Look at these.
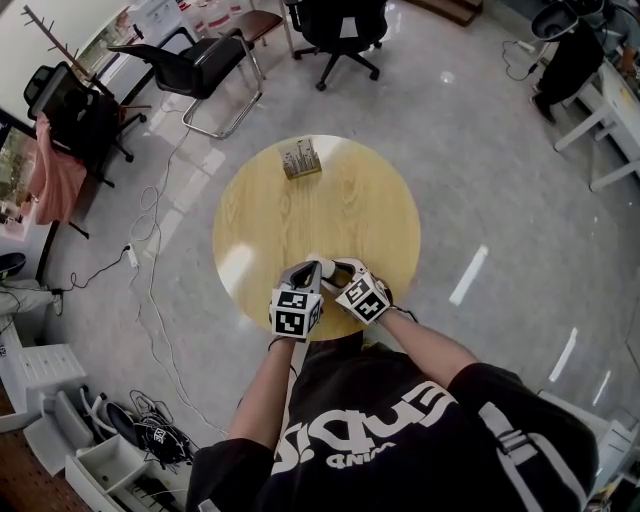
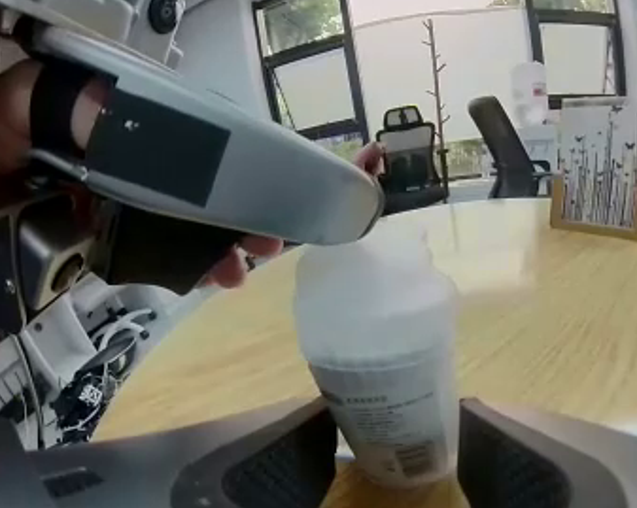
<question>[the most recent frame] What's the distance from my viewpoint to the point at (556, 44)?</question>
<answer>Approximately 1.69 m</answer>
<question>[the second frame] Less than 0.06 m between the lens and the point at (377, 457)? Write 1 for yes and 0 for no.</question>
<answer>0</answer>
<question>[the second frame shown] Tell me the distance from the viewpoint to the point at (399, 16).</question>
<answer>Approximately 2.15 m</answer>
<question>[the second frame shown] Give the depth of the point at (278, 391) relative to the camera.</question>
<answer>Approximately 0.16 m</answer>
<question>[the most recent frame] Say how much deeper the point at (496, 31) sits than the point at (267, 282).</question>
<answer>Approximately 1.56 m</answer>
